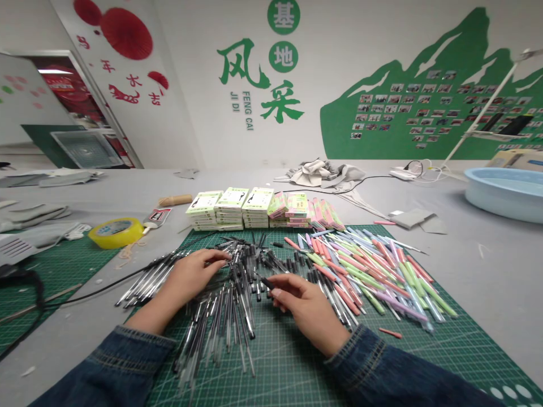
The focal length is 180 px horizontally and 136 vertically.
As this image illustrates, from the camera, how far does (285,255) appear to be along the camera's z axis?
1.469ft

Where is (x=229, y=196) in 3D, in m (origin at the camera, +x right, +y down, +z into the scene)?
(-0.132, -0.028, 0.571)

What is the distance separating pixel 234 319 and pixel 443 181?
4.156ft

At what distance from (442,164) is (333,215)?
111.2 cm

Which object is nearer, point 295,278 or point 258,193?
point 295,278

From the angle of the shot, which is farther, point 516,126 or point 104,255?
point 516,126

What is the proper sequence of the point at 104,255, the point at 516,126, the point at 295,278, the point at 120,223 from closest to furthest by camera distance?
the point at 295,278
the point at 104,255
the point at 120,223
the point at 516,126

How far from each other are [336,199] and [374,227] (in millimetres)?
231

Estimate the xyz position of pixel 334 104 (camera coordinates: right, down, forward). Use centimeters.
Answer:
(91.2, -186.1, 241.7)

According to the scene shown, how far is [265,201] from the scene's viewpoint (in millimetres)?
544

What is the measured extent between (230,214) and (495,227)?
2.886 ft

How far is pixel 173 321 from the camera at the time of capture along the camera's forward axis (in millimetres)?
329

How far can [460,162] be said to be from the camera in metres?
1.078

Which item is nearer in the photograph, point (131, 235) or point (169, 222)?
point (131, 235)

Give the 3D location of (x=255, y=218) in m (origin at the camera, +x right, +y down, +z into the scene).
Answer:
(-0.046, 0.058, 0.536)

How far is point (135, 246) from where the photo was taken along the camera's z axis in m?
0.541

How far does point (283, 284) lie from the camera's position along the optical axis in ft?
1.029

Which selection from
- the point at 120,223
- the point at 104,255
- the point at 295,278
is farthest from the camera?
the point at 120,223

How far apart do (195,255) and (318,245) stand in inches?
11.71

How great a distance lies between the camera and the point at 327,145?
9.817 ft

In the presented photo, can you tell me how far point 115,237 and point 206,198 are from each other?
0.902ft

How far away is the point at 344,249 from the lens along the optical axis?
0.437 metres

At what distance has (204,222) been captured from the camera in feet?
1.823
